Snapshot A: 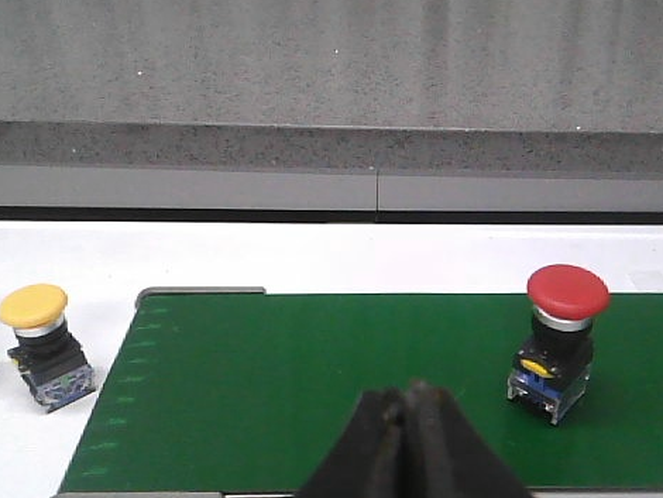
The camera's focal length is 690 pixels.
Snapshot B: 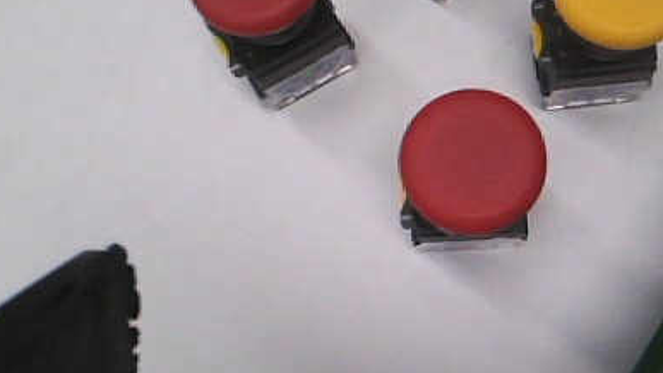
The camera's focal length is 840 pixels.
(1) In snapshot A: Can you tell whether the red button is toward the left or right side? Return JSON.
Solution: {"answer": "right"}
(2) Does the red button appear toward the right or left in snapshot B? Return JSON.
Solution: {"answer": "right"}
